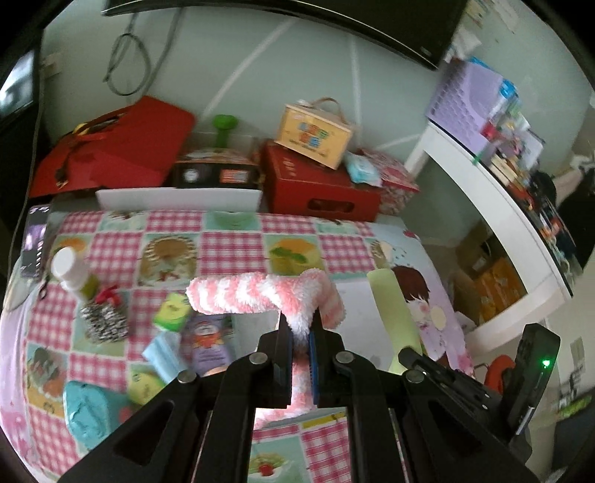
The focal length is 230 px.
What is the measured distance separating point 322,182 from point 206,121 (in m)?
0.420

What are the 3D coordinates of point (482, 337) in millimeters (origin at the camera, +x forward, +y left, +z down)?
(464, -537, 237)

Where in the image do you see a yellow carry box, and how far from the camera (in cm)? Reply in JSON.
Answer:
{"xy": [316, 131], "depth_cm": 56.3}

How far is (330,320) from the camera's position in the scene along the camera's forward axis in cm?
12.8

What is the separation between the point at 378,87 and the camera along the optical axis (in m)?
0.576

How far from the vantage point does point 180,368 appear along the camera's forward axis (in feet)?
0.804

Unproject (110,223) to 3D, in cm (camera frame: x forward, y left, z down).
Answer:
(35.9, 39.1, -6.8)

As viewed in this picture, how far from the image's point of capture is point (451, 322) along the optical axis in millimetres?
453

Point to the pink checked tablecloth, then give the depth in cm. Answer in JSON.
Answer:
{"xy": [231, 253], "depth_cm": 41.5}

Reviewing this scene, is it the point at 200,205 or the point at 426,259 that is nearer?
the point at 200,205

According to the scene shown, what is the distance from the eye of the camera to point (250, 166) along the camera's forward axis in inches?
18.52

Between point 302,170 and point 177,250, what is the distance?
387 mm

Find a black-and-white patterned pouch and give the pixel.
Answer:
[102, 319]

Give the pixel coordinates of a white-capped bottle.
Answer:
(72,273)

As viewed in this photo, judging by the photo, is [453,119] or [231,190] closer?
[231,190]

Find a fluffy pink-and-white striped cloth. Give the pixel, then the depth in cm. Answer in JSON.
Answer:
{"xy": [252, 295], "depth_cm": 11.2}

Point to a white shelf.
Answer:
[491,208]

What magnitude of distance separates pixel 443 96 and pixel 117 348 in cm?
111.0

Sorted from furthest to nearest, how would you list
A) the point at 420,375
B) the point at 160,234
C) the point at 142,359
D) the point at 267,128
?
the point at 267,128 → the point at 160,234 → the point at 142,359 → the point at 420,375

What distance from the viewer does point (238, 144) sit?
2.201 feet

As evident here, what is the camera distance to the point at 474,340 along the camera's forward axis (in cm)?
48.7

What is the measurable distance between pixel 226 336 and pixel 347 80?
0.766m

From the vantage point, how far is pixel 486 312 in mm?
1124
